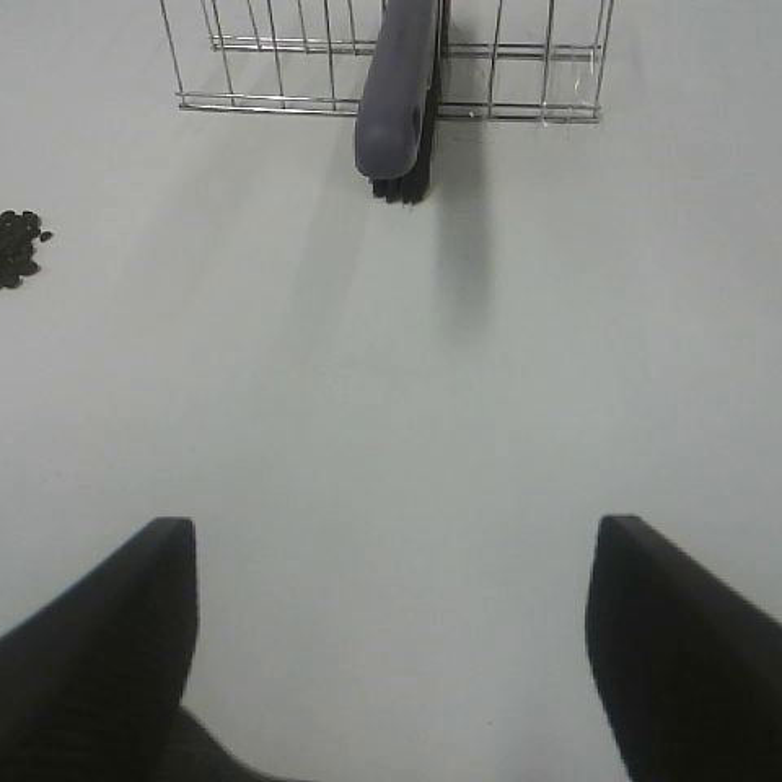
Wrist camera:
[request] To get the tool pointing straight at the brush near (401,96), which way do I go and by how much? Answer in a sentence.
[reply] You'd go 1.0 cm right and 5.4 cm up.
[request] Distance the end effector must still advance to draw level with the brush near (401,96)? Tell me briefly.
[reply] About 27.0 cm along the axis.
